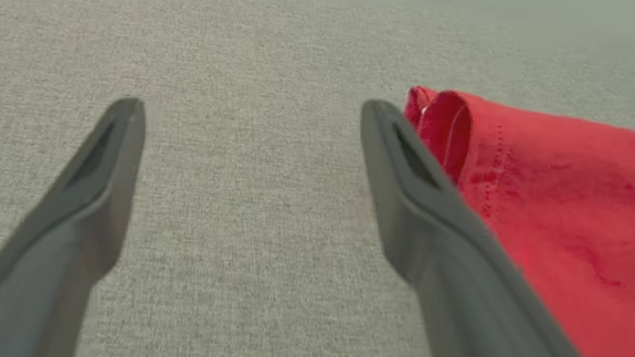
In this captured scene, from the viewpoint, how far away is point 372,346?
0.694 ft

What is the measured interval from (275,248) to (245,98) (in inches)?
3.72

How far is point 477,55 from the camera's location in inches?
15.34

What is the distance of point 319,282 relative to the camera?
0.222m

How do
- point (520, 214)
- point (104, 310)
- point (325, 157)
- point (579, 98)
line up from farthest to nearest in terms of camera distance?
point (579, 98) > point (325, 157) > point (520, 214) > point (104, 310)

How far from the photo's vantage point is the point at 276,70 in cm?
31.2

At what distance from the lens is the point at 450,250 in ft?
0.252

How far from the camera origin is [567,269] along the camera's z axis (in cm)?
22.8

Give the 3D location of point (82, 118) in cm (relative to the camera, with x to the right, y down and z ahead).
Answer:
(-11.1, -2.8, 24.3)

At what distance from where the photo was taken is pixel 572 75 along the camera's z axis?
0.401 m

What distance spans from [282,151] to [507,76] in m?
0.191

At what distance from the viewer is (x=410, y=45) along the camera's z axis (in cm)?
37.6

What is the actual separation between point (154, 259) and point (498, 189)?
138 mm

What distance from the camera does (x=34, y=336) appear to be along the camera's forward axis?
6.4cm

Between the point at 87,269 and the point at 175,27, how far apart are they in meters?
0.272

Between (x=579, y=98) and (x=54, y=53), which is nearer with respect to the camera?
(x=54, y=53)

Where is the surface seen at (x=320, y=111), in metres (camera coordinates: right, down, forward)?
(0.003, -0.038, 0.295)

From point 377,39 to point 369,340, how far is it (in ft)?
0.738

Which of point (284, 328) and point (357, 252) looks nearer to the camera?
point (284, 328)

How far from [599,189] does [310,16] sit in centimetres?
22.2

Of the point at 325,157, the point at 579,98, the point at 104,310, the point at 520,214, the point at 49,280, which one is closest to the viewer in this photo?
the point at 49,280

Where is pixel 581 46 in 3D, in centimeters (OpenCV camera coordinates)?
(21.5, -10.9, 45.3)
